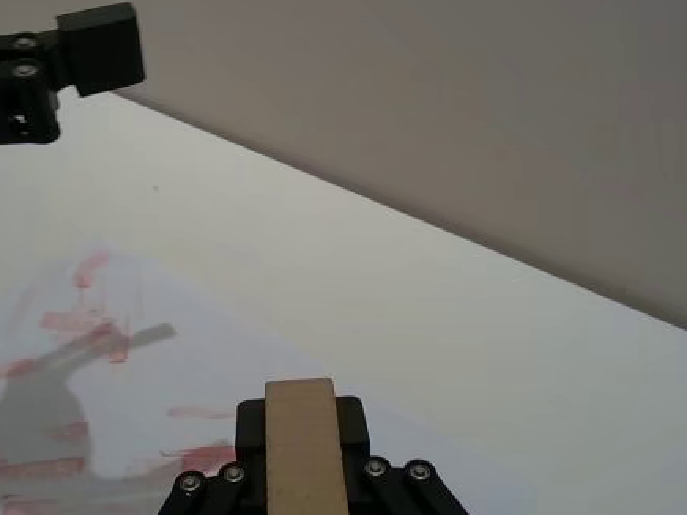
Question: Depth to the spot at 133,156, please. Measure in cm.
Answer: Looks like 46.2 centimetres.

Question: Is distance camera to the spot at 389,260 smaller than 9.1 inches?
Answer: no

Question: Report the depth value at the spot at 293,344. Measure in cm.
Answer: 33.0 centimetres.

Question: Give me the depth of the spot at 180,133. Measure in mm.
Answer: It's roughly 493 millimetres from the lens.

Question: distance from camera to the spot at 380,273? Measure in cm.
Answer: Depth: 37.6 centimetres.

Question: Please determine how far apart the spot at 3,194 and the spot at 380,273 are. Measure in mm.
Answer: They're about 272 millimetres apart.

